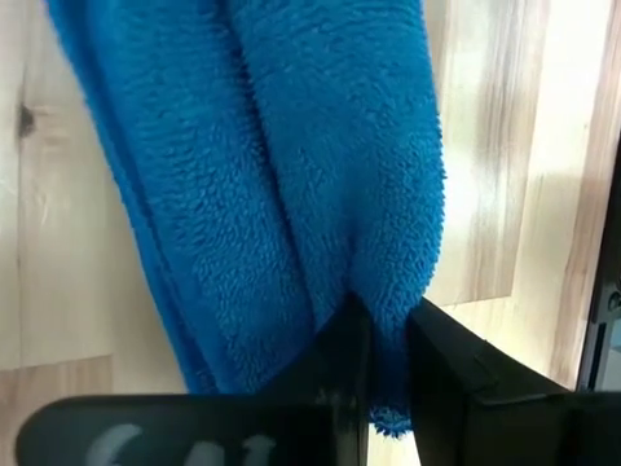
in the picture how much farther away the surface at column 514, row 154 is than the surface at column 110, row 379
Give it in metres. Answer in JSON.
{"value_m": 0.041}

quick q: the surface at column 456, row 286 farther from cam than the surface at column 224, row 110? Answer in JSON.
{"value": true}

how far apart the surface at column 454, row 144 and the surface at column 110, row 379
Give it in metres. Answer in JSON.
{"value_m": 0.108}

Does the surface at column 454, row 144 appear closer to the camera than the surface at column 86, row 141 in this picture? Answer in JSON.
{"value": false}

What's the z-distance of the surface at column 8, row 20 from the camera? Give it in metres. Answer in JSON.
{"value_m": 0.077}

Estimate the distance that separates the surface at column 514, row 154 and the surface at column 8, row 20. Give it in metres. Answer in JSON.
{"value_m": 0.133}

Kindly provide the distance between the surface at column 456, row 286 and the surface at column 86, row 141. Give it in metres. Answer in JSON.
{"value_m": 0.109}

